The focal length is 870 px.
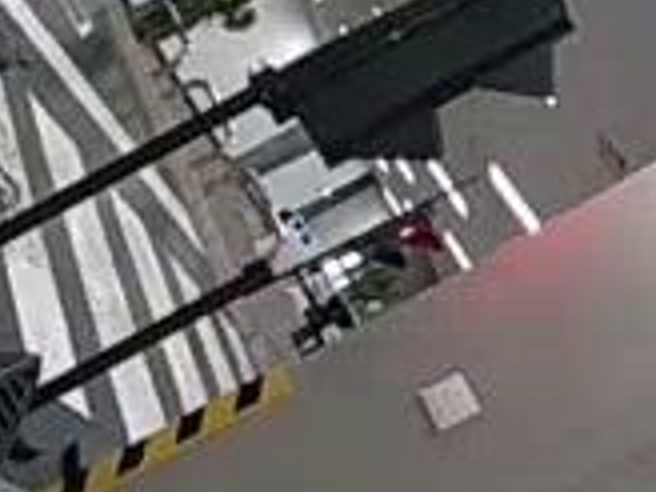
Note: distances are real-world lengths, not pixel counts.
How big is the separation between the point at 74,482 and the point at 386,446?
92.0 cm

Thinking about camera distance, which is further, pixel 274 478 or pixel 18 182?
pixel 18 182

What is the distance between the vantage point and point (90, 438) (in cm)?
323.1

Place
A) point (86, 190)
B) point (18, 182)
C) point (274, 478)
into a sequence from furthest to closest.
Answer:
1. point (18, 182)
2. point (274, 478)
3. point (86, 190)

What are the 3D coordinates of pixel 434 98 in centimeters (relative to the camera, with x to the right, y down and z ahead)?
(25.9, -36.5, 210.2)

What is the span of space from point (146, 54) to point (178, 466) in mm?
6391

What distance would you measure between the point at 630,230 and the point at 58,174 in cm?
314.1

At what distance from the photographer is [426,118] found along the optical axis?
2170 millimetres

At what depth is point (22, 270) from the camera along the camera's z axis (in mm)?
3373

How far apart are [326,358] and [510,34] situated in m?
1.049

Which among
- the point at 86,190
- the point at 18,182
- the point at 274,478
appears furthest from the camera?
the point at 18,182

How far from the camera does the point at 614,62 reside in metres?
4.153

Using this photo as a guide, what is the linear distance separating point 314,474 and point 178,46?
659.2cm

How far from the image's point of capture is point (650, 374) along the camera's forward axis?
2.241 meters

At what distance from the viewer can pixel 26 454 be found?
263.4 centimetres

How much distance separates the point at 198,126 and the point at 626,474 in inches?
54.43

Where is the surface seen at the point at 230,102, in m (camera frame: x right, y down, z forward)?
(-0.235, -0.348, 2.064)

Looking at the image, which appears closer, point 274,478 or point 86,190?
point 86,190

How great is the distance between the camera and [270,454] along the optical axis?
95.93 inches

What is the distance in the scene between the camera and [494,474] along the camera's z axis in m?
2.236

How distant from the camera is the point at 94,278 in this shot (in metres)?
4.278

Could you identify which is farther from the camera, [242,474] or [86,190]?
[242,474]

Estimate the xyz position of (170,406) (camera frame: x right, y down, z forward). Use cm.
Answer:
(-78.1, 78.1, 438.3)
